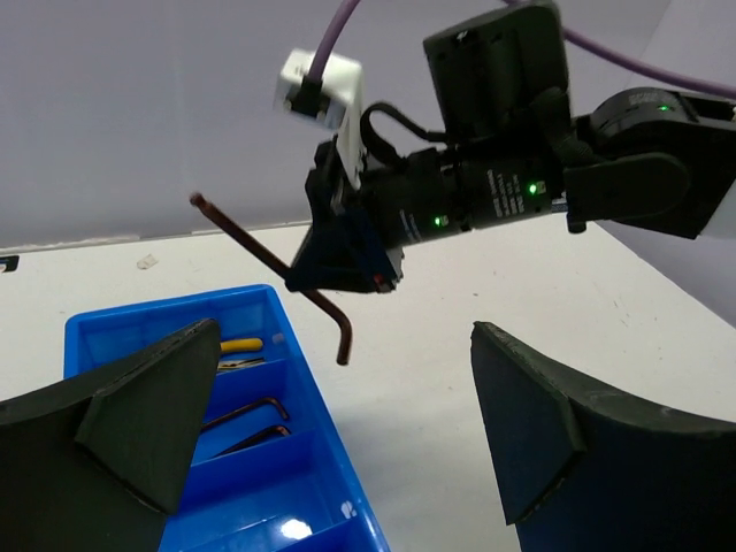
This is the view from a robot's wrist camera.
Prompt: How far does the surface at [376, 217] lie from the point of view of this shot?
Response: 286mm.

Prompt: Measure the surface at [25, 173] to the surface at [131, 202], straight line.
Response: 127mm.

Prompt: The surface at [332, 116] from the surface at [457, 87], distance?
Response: 70mm.

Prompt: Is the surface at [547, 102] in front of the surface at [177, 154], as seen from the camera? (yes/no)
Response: Yes.

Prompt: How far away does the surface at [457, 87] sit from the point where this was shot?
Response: 246mm.

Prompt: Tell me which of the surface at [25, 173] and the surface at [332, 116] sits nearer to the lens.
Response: The surface at [332, 116].

